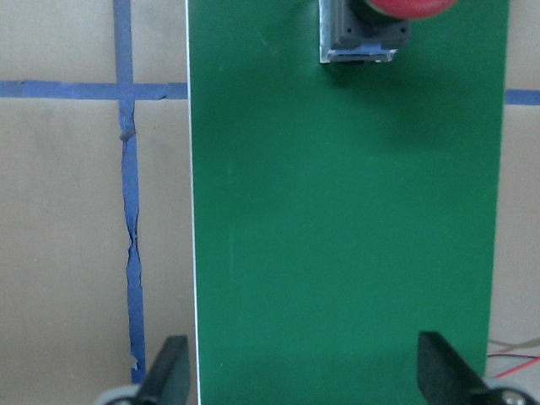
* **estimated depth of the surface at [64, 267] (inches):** 10.1
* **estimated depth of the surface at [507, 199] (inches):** 10.6
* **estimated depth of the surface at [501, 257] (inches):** 10.8
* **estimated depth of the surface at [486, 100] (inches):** 7.4
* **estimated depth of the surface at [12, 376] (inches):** 10.4
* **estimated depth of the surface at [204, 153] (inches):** 7.1
